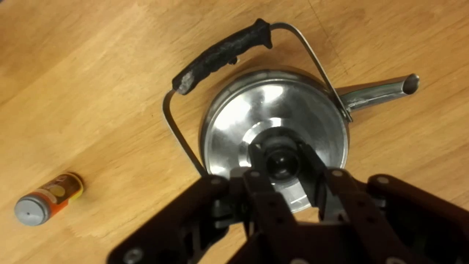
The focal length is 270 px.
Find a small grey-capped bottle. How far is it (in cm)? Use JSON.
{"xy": [50, 200], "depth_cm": 23.0}
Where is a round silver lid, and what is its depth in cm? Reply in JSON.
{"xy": [315, 110], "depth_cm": 17.0}
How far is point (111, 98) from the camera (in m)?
0.251
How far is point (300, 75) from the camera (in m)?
0.171
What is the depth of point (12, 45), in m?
0.243
